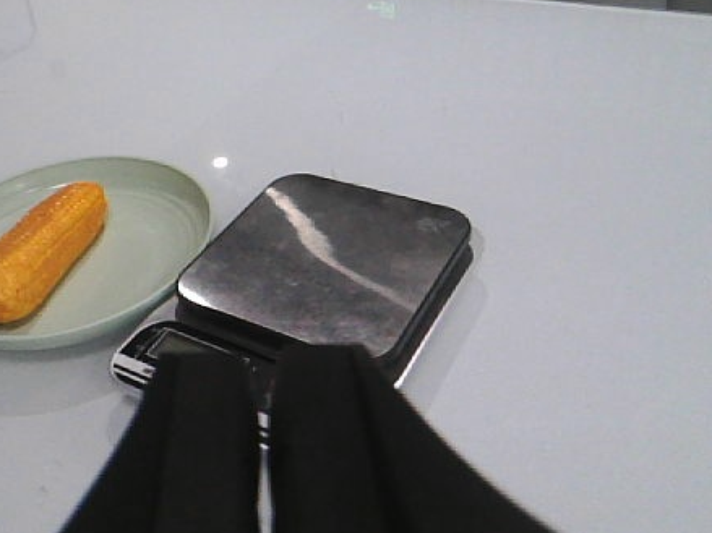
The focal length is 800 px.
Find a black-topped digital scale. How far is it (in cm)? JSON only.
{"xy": [328, 263], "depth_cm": 45.3}
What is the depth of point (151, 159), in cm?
59.3
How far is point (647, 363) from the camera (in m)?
0.42
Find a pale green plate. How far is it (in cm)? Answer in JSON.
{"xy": [154, 243], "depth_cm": 54.1}
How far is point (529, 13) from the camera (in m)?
0.82
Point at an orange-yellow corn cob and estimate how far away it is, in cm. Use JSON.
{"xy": [34, 250], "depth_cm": 49.3}
